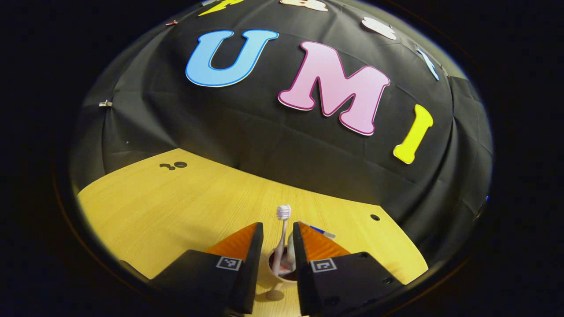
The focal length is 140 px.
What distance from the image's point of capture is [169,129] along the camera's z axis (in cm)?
46.0

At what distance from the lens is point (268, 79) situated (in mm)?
369

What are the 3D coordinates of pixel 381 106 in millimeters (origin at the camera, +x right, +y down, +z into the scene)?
(347, -219, 364)

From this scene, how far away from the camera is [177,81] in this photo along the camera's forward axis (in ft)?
1.159

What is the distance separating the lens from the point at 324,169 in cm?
48.5

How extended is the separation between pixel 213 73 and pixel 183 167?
390 mm

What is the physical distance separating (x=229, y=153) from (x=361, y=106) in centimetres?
50.4

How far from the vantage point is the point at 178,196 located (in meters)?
0.286

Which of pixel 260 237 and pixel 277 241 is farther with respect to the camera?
pixel 277 241

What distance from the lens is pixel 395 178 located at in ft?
1.543

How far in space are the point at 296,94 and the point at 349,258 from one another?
0.442 meters

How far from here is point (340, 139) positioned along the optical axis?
1.417ft

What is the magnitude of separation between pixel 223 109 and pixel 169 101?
27.7 centimetres

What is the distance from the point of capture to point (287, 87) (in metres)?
0.376

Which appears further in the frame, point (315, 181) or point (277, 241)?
point (315, 181)

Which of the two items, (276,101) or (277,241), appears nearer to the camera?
(277,241)

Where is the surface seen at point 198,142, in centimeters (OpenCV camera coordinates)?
(-33.5, -8.9, 49.9)

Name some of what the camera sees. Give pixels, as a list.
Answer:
- toothpaste (322, 231)
- cup (282, 269)
- toothbrush (282, 237)
